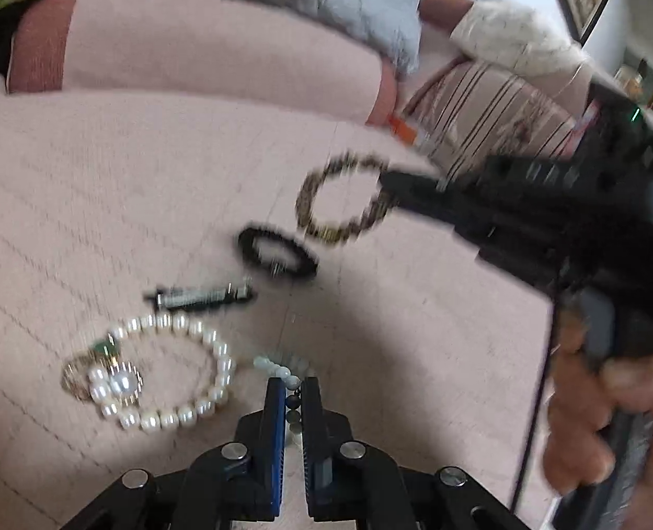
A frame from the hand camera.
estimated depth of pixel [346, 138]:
54.0 centimetres
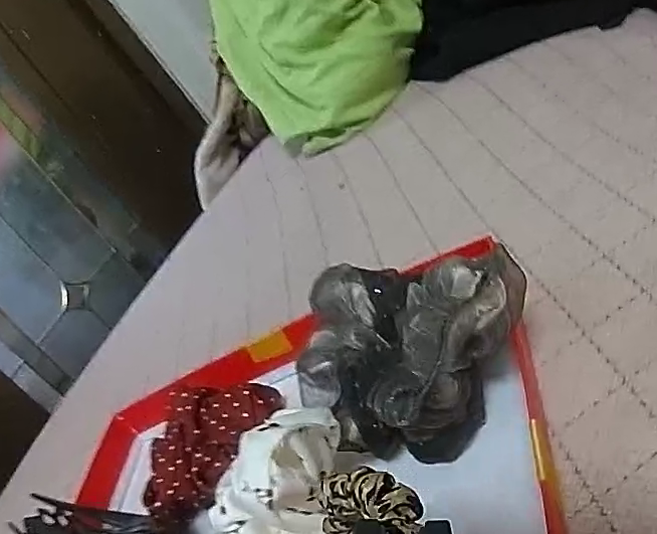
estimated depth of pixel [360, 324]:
25.3 centimetres
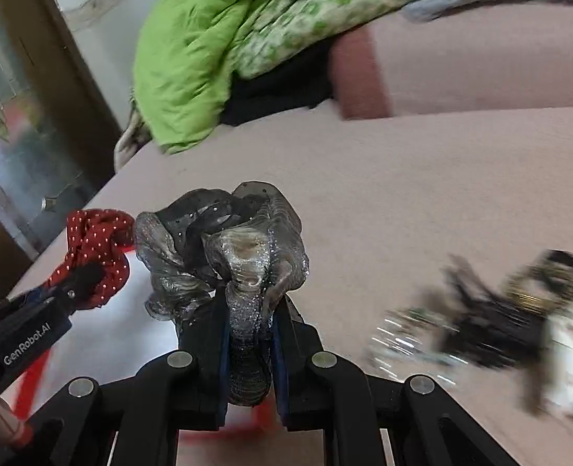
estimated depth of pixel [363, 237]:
31.1 centimetres
